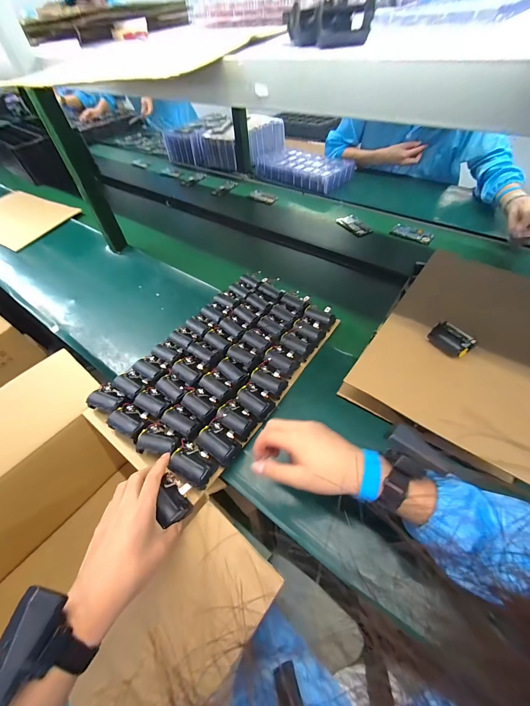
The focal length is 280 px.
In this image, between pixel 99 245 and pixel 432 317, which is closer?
pixel 432 317

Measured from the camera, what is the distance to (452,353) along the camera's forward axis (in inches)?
20.43

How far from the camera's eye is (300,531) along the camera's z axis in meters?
0.439

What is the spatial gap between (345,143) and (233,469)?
136.0 cm

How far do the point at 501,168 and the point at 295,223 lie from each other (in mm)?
675

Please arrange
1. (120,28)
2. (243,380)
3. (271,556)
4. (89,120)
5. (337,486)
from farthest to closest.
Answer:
(89,120) > (120,28) > (271,556) > (243,380) > (337,486)

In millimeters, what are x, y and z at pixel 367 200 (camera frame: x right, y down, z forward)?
(543, -808, 1470)

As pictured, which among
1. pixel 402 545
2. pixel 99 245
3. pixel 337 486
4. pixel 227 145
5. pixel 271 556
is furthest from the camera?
pixel 227 145

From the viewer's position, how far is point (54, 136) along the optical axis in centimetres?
67.3

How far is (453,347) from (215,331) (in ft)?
1.599

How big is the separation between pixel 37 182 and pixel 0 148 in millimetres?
237

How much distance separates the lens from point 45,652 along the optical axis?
9.53 inches

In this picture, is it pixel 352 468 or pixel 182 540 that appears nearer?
pixel 352 468

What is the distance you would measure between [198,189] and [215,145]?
0.193 m

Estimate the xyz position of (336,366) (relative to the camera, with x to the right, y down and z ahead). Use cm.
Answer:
(15.9, 2.9, 62.0)

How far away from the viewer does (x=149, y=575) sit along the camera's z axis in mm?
322

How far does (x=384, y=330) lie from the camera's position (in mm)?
607

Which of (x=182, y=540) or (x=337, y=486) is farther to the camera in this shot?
(x=182, y=540)

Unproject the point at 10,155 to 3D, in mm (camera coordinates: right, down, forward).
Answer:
(-1190, -922, 1296)

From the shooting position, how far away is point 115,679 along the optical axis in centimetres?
29.7

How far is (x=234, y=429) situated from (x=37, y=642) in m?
0.308

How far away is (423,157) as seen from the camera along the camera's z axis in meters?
1.084

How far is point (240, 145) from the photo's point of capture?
114.5 centimetres
